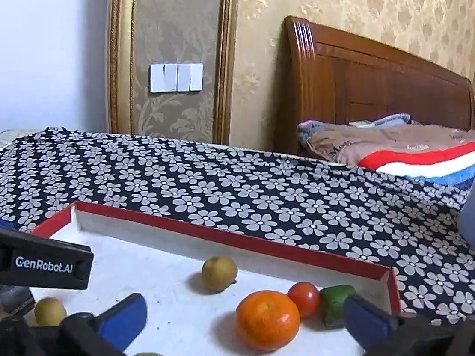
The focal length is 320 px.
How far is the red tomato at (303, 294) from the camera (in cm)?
24.2
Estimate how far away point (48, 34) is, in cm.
72.3
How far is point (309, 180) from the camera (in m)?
0.488
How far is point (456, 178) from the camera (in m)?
1.138
